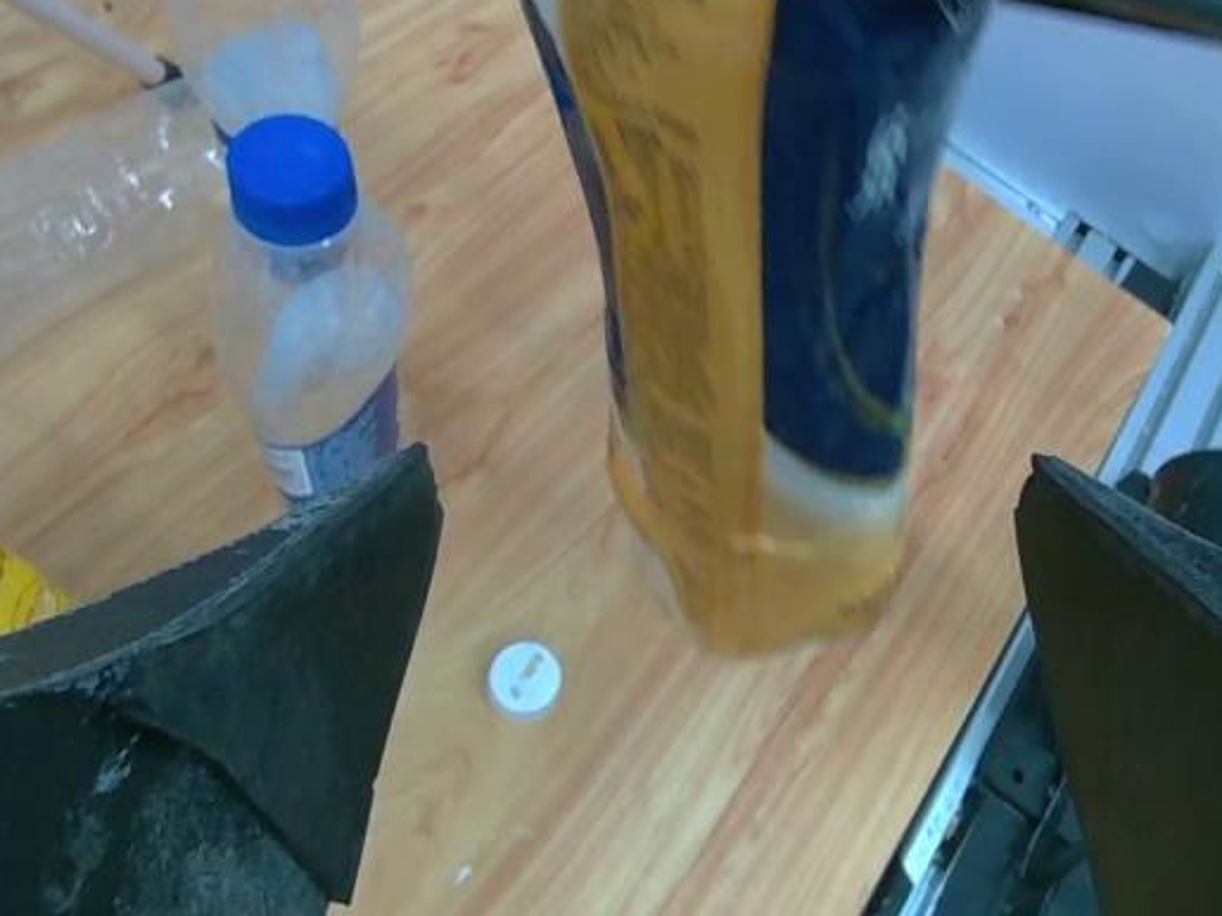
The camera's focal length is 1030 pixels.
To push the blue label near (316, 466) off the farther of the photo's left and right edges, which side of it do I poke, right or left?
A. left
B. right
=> A.
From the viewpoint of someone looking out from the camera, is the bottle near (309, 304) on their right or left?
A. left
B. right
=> A.
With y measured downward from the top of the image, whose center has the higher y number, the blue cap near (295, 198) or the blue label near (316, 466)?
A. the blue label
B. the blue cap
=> A.
